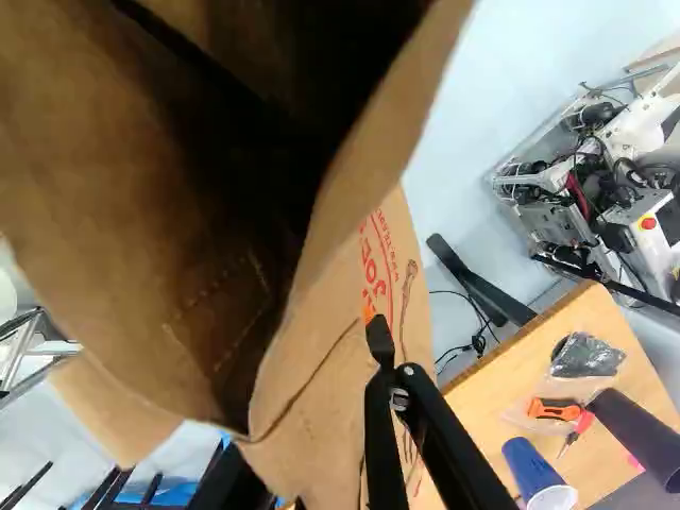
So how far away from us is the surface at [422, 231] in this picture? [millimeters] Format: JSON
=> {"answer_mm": 1062}
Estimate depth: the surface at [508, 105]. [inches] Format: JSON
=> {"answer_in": 36.3}
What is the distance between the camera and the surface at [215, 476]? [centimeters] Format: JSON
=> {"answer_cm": 8.2}
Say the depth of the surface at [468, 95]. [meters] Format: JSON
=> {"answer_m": 0.903}
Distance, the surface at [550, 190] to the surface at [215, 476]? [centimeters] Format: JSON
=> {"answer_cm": 89.5}
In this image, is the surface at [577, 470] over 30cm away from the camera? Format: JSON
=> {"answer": true}
